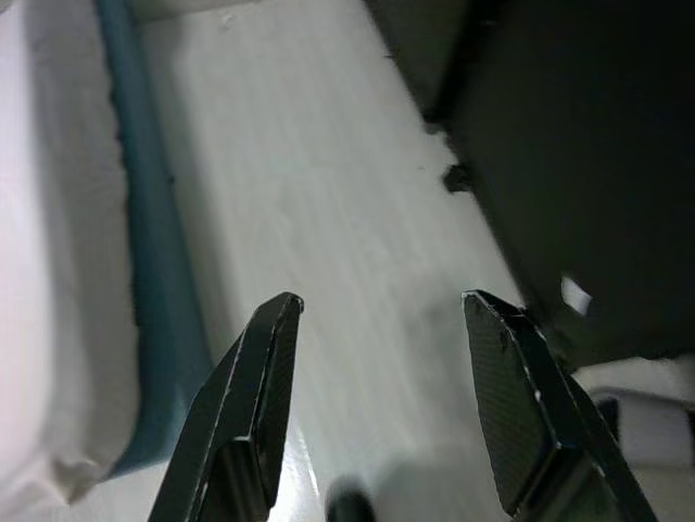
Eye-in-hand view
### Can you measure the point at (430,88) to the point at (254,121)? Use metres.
Estimated: 0.357 metres.

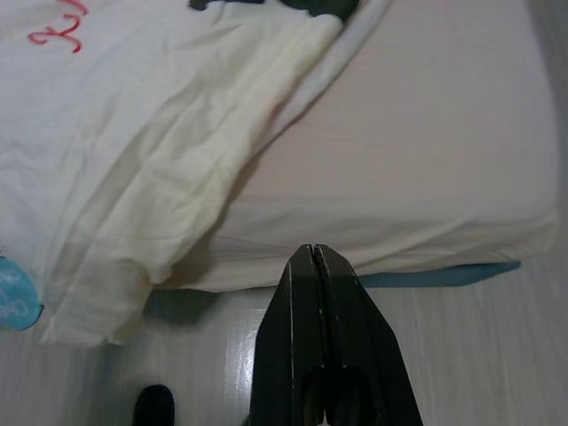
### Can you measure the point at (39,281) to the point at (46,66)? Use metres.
Estimated: 0.228 metres.

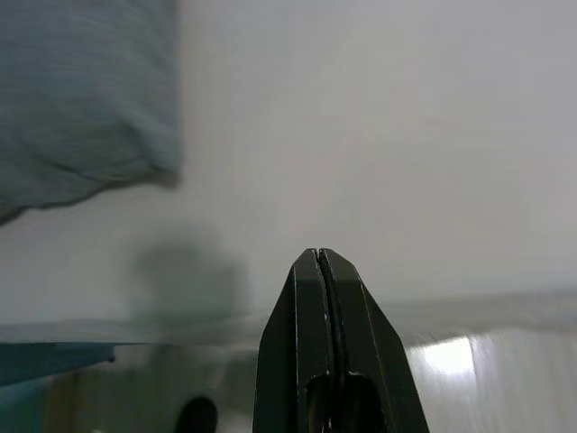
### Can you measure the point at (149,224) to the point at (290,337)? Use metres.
Estimated: 0.292 metres.

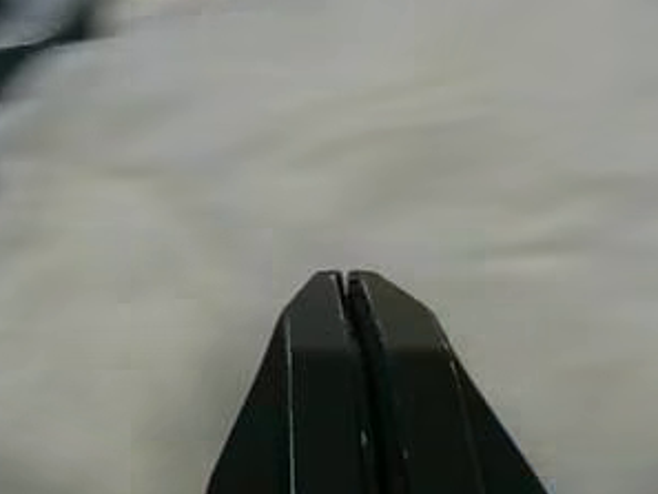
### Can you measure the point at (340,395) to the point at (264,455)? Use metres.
Estimated: 0.009 metres.

